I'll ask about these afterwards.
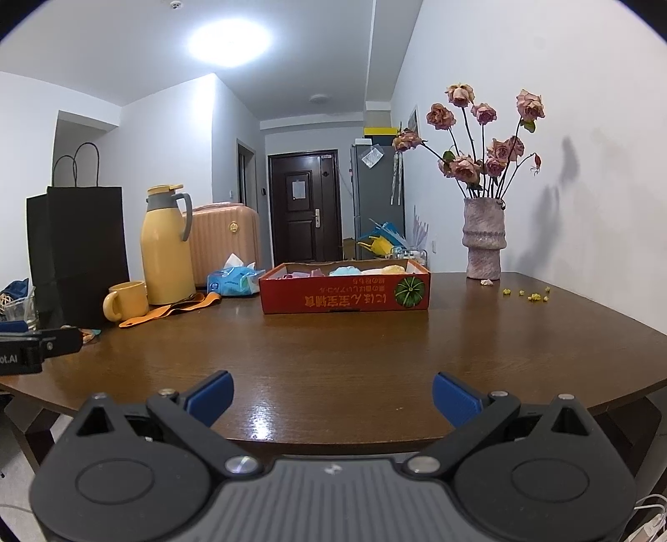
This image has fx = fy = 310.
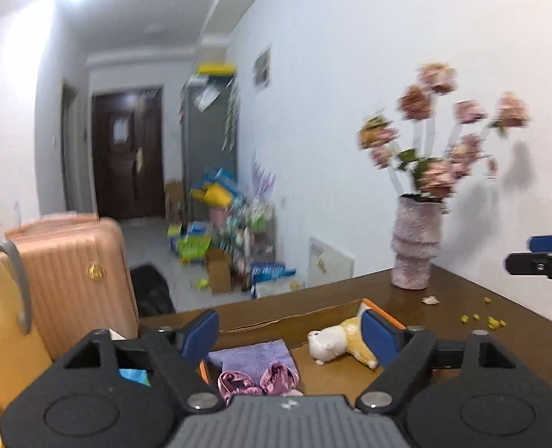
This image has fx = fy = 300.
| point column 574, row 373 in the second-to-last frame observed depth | 0.3 m |
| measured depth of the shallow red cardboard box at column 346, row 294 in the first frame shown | 0.6 m |
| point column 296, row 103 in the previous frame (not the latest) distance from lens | 3.8 m |
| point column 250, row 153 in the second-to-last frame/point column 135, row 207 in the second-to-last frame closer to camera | point column 135, row 207 in the second-to-last frame |
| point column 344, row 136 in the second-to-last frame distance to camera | 4.6 m |
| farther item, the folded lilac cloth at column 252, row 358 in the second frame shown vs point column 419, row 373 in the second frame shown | the folded lilac cloth at column 252, row 358 in the second frame shown |
